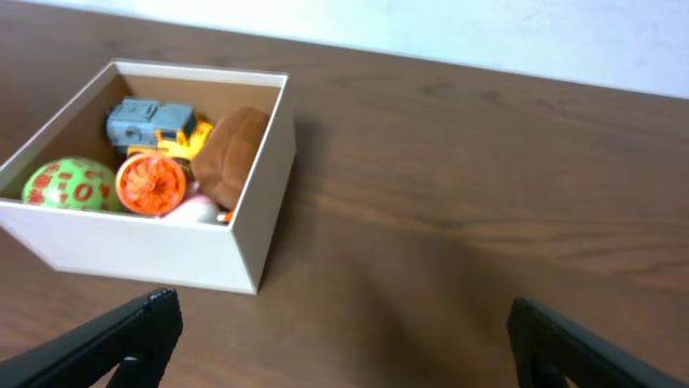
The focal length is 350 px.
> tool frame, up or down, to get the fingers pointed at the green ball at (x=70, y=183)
For pointing at the green ball at (x=70, y=183), the required vertical shift in the tool frame is down.
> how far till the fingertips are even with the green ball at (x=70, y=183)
Close to 16.3 cm.
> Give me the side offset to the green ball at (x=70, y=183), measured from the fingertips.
Roughly 20.2 cm left for the green ball at (x=70, y=183).
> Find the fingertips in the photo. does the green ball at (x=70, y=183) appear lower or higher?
The green ball at (x=70, y=183) is higher in the photo.
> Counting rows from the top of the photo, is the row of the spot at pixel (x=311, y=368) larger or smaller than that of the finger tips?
The row number is larger for the spot at pixel (x=311, y=368).
